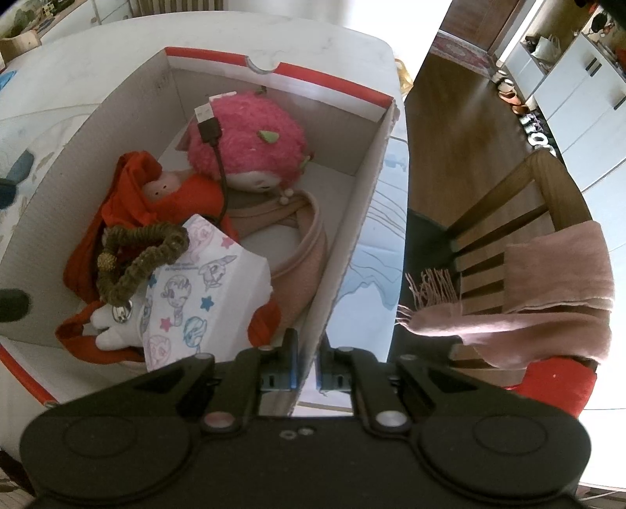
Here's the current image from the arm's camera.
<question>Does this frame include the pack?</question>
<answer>yes</answer>
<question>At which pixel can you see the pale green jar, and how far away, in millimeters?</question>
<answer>not in this picture</answer>
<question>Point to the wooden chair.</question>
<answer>(509, 188)</answer>
